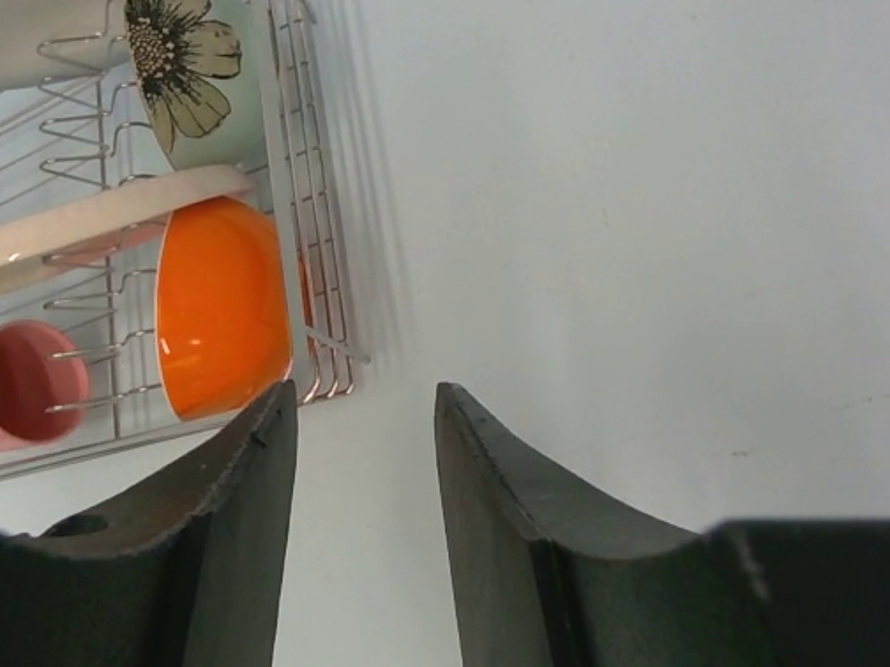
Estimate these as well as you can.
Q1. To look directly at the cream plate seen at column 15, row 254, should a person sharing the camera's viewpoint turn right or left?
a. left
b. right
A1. a

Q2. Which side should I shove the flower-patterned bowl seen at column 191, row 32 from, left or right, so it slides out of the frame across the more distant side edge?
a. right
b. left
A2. b

